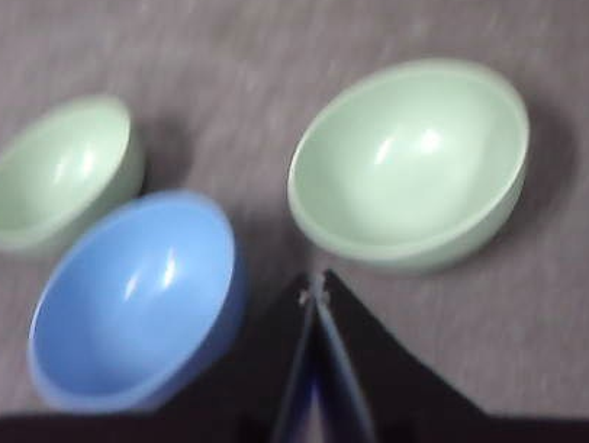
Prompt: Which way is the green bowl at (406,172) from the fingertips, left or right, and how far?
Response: From here, 5.8 centimetres right.

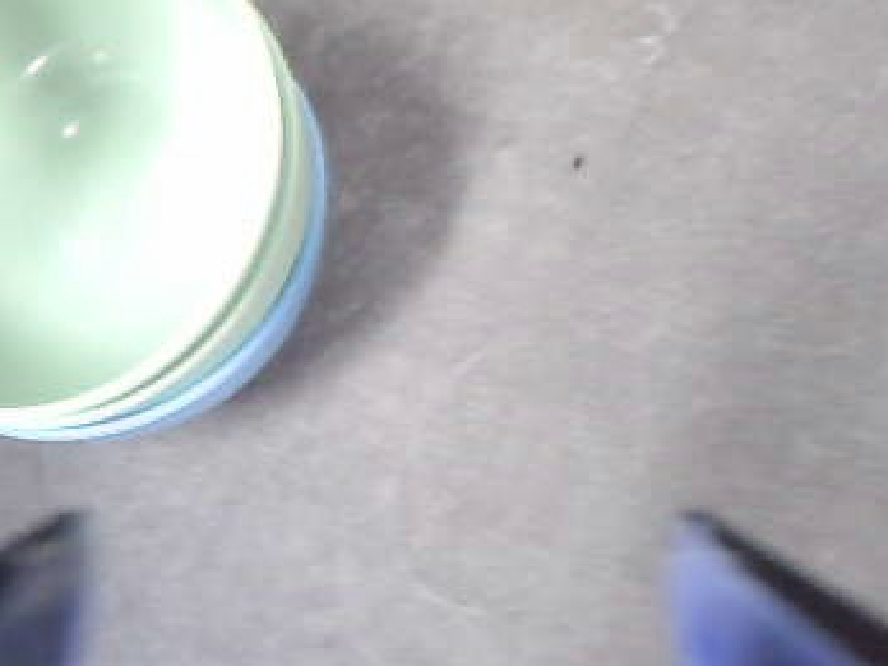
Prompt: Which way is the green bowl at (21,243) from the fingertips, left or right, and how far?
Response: From here, 11.1 centimetres left.

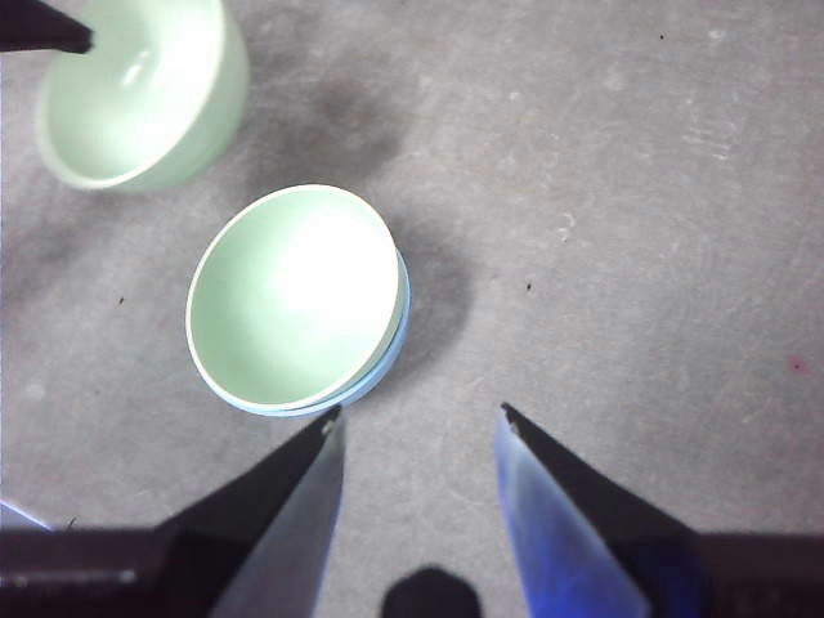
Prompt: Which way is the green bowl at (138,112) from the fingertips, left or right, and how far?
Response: From here, 19.5 centimetres left.

